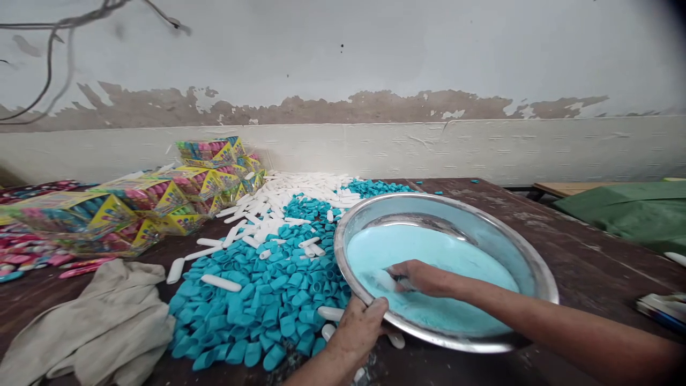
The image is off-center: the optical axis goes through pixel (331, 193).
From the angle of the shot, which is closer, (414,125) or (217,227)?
(217,227)

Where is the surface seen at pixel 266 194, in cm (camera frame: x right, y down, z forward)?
(-29.4, 0.7, 76.0)

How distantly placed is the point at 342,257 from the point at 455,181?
1.00 m

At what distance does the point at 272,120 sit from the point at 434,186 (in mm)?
930

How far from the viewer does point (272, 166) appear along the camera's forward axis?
928mm

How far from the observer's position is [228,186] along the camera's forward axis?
0.67 metres

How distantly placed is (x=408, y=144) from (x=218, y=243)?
0.99 metres

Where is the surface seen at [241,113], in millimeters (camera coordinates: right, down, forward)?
(-409, -483, 760)

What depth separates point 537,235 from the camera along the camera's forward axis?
0.53m

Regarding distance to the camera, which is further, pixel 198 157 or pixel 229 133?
pixel 229 133

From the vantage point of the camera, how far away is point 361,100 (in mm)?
731

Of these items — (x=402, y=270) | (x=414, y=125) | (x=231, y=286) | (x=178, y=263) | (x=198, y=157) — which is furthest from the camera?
(x=414, y=125)

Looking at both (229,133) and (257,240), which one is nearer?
(257,240)

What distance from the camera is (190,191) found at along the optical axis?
21.19 inches

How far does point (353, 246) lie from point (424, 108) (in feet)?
2.78

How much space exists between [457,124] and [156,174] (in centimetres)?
127.2

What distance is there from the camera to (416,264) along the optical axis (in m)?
0.29

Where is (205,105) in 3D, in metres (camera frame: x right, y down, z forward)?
(-0.554, -0.513, 0.733)

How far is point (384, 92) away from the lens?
2.341 feet

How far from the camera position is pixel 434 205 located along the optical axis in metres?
0.44

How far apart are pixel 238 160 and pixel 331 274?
0.72 meters

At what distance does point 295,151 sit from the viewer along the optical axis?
885mm

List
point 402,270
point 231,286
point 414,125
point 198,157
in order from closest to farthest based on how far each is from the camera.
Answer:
point 402,270, point 231,286, point 198,157, point 414,125
